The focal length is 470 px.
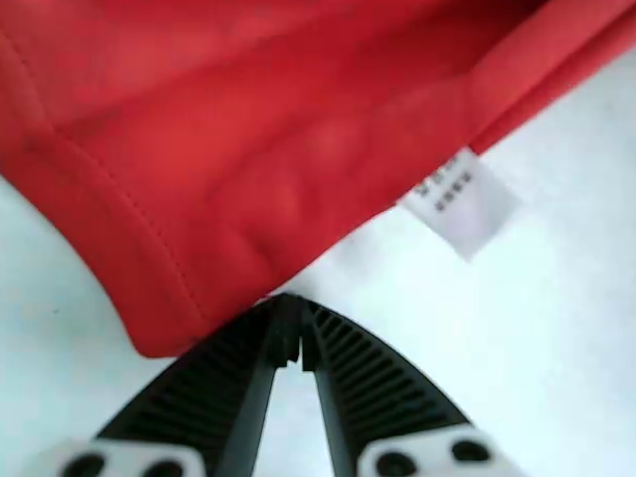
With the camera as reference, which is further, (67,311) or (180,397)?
(67,311)

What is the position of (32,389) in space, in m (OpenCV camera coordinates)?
(-0.075, 0.040, 0.125)

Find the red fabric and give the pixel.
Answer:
(249,142)

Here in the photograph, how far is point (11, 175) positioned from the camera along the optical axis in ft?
0.343

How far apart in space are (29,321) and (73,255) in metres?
0.024

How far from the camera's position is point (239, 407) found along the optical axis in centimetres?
9.0

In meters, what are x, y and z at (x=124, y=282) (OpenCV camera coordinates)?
(-0.047, 0.011, 0.114)

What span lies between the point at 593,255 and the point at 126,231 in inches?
4.95

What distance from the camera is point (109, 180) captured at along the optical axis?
0.104 m

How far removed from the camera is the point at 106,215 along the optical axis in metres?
0.107

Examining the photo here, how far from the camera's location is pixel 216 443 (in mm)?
82

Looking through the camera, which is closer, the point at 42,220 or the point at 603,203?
the point at 42,220

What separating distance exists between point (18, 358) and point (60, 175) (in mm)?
52

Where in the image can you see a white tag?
(461, 194)

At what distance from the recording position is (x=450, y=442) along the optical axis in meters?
0.077

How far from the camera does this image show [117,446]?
0.075 m

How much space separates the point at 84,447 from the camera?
7.5cm

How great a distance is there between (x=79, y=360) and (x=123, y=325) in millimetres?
17
